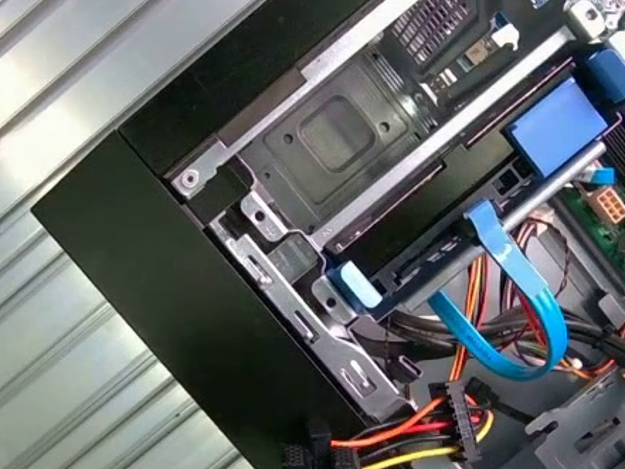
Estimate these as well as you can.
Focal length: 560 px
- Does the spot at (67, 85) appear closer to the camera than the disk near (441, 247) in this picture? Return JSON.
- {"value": false}
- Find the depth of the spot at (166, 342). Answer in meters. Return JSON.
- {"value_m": 0.164}
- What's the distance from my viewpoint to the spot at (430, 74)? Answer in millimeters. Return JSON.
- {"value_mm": 310}
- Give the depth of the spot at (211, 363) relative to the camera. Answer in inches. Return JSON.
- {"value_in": 6.5}
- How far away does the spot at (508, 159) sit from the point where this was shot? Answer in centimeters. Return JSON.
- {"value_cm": 18.8}
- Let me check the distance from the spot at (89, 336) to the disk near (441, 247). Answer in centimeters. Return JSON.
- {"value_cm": 23.9}
